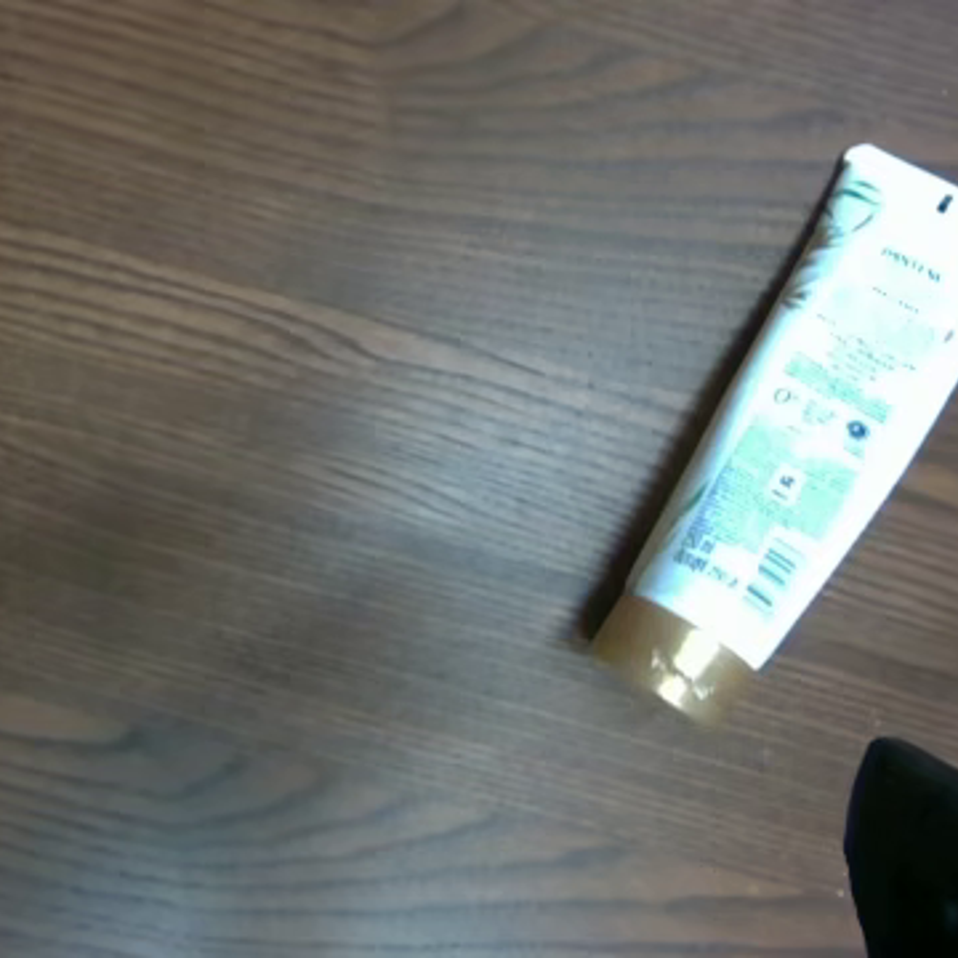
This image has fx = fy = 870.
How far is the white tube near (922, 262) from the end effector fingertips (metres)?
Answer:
0.286 metres
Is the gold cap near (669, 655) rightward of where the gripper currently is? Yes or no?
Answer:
Yes
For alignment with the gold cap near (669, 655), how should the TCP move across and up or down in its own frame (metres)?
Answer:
Right 0.091 metres, down 0.095 metres
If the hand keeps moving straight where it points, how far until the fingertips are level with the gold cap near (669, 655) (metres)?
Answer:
0.147 metres
